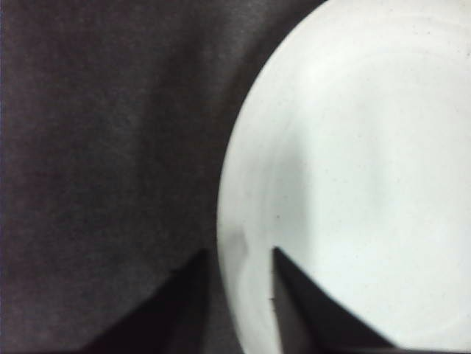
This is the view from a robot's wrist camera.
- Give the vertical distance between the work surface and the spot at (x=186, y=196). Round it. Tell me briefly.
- It's 0 centimetres up.
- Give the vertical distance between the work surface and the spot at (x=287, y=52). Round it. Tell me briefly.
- It's 2 centimetres up.
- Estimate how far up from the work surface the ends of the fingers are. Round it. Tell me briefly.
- The tips are 2 centimetres up.
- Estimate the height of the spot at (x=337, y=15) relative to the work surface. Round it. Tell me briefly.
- Its height is 2 centimetres.
